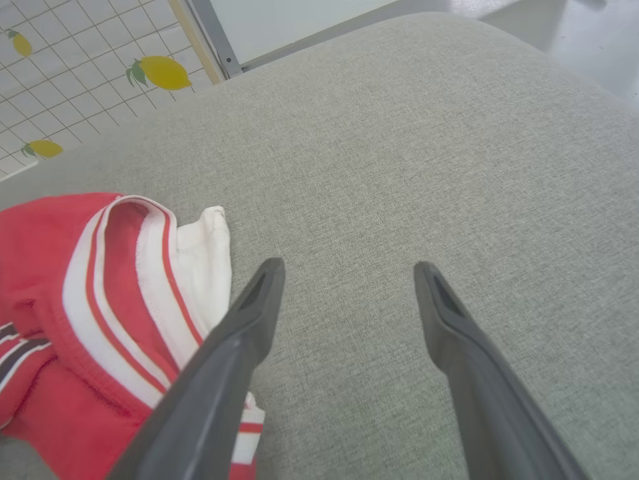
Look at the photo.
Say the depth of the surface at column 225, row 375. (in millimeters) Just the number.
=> 72
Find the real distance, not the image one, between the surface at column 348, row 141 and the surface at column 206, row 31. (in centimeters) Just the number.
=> 80.0
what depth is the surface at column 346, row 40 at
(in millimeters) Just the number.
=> 329
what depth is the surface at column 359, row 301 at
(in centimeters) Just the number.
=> 16.9
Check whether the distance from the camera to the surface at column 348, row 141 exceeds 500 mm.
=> Nope
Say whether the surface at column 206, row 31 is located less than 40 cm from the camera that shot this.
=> Nope
